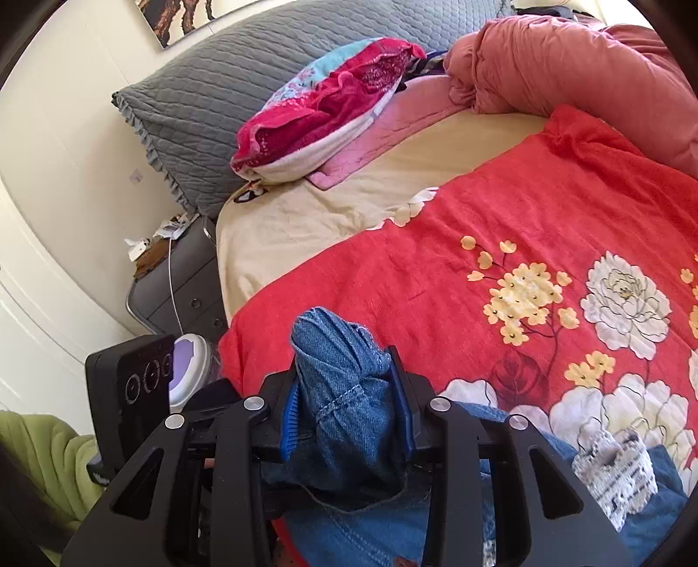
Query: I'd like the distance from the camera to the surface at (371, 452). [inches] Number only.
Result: 3.2
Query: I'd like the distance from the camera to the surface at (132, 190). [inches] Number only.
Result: 31.6
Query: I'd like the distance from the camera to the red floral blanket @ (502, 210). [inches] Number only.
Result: 10.3
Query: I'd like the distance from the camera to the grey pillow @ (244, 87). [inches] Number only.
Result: 25.2
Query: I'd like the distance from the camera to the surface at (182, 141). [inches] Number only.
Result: 25.2
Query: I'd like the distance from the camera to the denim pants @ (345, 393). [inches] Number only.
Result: 3.5
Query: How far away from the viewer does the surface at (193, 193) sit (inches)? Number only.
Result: 29.5
